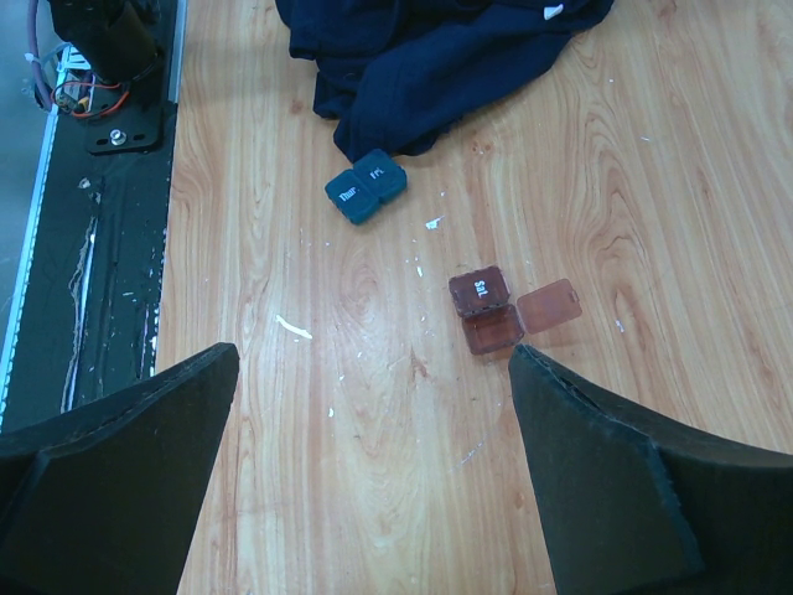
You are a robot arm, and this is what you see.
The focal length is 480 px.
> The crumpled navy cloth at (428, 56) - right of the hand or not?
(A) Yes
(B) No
A
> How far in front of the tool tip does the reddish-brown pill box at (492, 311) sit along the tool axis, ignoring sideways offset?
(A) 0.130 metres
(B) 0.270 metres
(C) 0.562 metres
A
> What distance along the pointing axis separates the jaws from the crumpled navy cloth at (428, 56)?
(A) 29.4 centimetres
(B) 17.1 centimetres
A
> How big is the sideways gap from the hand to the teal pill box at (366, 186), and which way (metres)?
Left 0.015 metres
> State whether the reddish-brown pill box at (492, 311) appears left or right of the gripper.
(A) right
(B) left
A
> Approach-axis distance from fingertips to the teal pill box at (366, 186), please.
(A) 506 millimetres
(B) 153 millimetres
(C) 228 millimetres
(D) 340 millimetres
C
